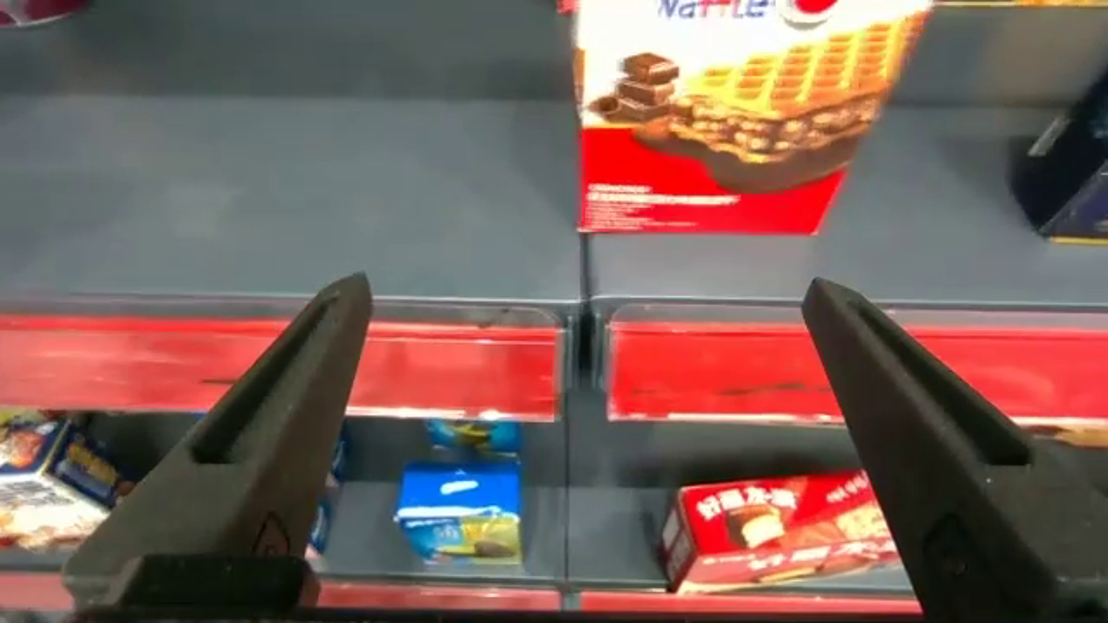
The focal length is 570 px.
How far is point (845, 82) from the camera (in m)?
0.18
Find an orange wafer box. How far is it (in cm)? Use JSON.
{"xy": [733, 87], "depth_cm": 18.0}
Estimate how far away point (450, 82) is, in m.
0.30
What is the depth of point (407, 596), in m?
0.52
